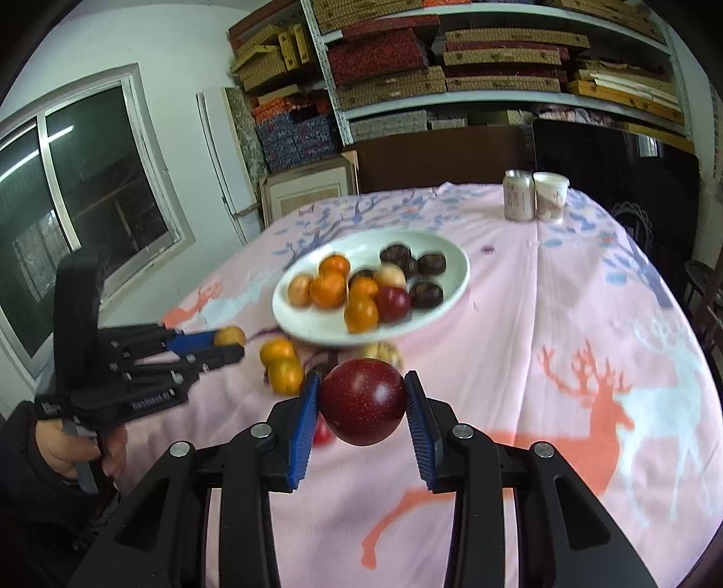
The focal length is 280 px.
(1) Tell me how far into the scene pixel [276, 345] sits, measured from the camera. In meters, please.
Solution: 0.281 m
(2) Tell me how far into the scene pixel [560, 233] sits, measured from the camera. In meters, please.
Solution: 0.379 m
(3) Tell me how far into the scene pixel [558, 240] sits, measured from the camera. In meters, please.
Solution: 0.362 m
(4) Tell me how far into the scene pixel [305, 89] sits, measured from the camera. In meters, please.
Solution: 1.432 m
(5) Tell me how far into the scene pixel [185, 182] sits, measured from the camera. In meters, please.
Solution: 1.139 m
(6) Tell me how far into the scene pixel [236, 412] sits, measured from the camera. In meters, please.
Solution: 0.254 m
